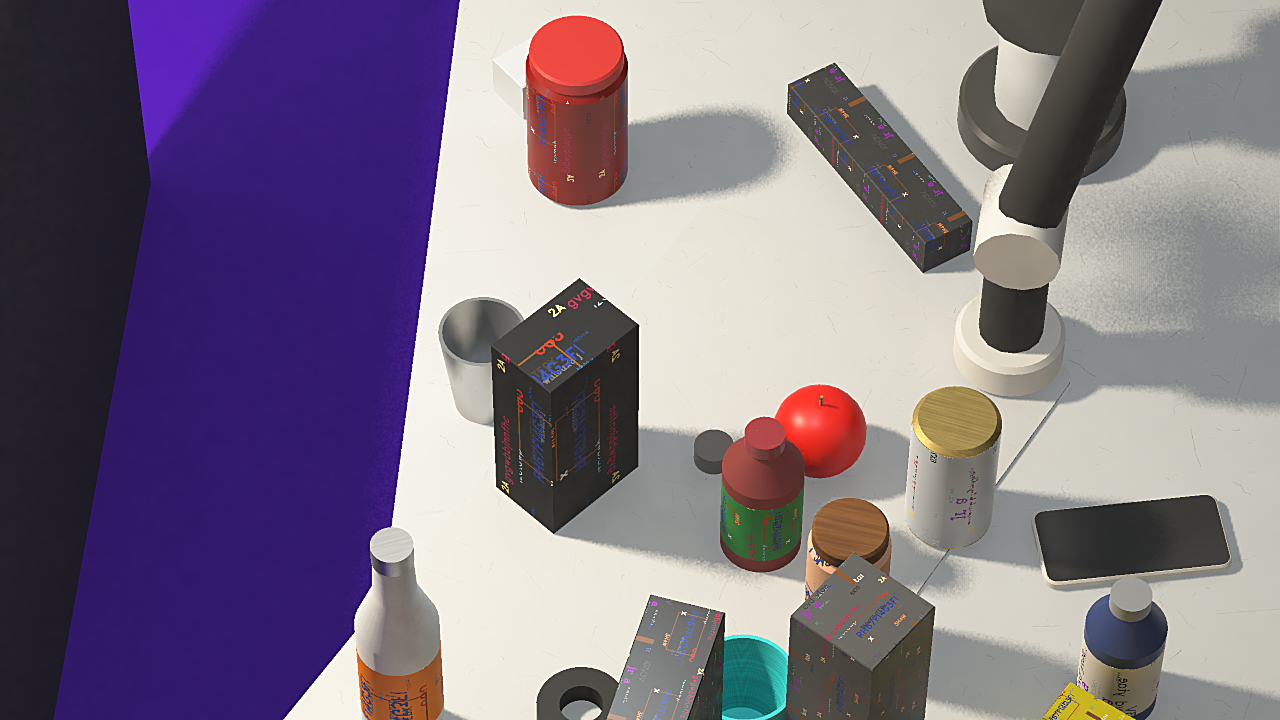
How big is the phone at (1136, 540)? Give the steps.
Actual span ≈ 14.3 cm
Endpoints: (1037, 551), (1225, 531)
Apparent span = √((1225 - 1037)² + (551 - 531)²) = 189 px
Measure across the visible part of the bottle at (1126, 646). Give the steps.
Actual span ≈ 5.8 cm
Endpoints: (1083, 639), (1163, 653)
Apparent span = √((1163 - 1083)² + (653 - 639)²) = 81 px
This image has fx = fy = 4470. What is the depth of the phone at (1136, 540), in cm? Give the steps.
Depth = focal length × actual span / apparent span = 4470 × 14.3 / 189 = 338.2 cm
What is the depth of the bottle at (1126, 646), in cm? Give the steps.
Depth = focal length × actual span / apparent span = 4470 × 5.8 / 81 = 320.1 cm
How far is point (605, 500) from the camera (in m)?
3.377
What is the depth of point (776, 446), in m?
3.244
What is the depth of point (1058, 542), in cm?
334.8
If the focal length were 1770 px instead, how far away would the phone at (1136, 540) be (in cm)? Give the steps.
Depth = focal length × actual span / apparent span = 1770 × 14.3 / 189 = 133.9 cm
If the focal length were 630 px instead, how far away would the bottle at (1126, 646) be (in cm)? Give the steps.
Depth = focal length × actual span / apparent span = 630 × 5.8 / 81 = 45.1 cm
